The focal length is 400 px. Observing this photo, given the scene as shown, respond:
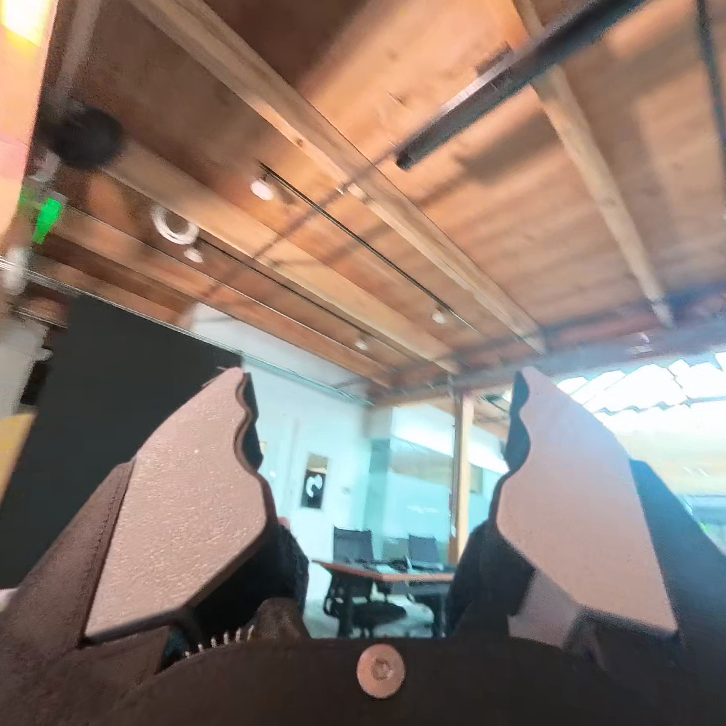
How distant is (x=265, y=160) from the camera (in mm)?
3143

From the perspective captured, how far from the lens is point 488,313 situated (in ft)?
15.13

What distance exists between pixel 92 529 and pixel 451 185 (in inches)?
132.43

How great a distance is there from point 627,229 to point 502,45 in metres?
1.51

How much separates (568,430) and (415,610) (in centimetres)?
552.7

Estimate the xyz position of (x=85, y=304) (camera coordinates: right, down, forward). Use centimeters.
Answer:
(-44.6, -8.9, 69.1)

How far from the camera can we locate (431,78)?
243.2 centimetres

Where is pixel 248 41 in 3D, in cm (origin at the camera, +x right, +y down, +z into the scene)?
(-61.5, -176.1, 242.6)

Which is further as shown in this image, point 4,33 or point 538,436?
point 4,33

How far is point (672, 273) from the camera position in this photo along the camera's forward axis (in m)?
3.53

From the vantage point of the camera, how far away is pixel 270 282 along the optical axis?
15.142ft

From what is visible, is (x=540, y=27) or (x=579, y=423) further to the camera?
(x=540, y=27)

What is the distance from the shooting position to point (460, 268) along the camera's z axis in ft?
11.81

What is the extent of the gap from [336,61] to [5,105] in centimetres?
163.4

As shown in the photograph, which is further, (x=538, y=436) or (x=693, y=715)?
(x=538, y=436)

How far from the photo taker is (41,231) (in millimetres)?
3275

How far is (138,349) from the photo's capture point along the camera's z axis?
711 millimetres

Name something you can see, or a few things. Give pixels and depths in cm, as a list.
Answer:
- wooden beamed ceiling (373, 99): 259.6 cm
- wooden table (383, 577): 234.4 cm
- black rail (554, 52): 180.5 cm
